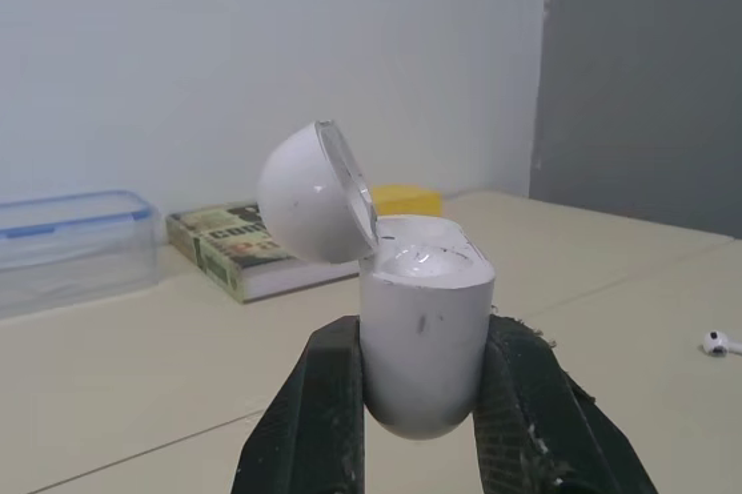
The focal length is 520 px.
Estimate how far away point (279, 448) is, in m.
0.064
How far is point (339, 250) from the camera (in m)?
0.076
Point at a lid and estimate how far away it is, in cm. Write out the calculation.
Pixel: (317, 212)
Edges: (290, 137), (338, 263)
Size in pixels = sqrt((338 - 290)**2 + (263 - 137)**2) = 135 px
True size ~ 1.9 cm
Distance = focal length * true size / size in pixels = 520 * 1.9 / 135 = 7.3 cm
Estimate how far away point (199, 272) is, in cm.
52.3
